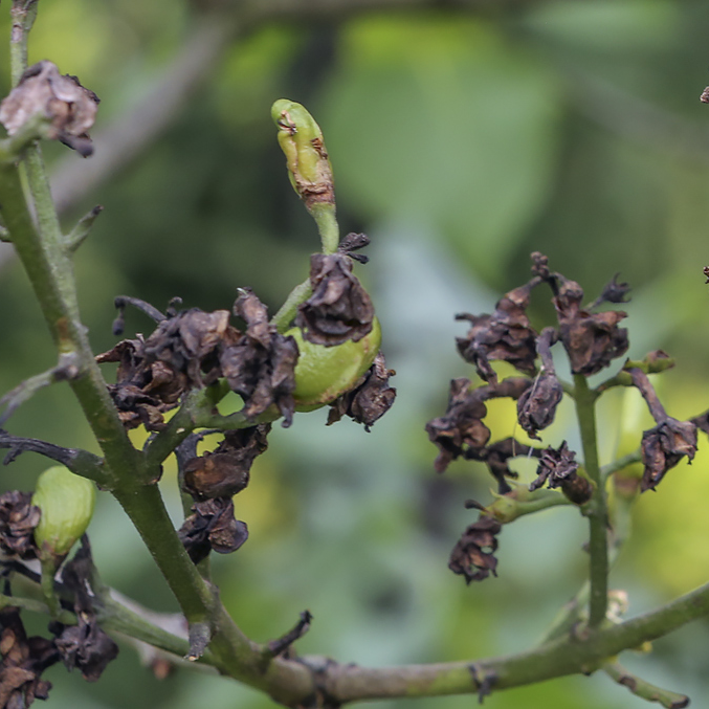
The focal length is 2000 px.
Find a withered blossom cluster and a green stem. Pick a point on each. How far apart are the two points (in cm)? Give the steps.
Withered blossom cluster: at (547, 393), depth ≈ 19.0 cm
Green stem: at (594, 503), depth ≈ 19.7 cm
Difference in the image plane ≈ 1.2 cm
Depth difference = 19.7 − 19.0 = 0.7 cm
Total distance = √(difference in the image plane² + depth difference²) = √(1.2² + 0.7²) = 1.4 cm
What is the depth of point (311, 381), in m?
0.179
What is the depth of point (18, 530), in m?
0.186
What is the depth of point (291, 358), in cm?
17.6
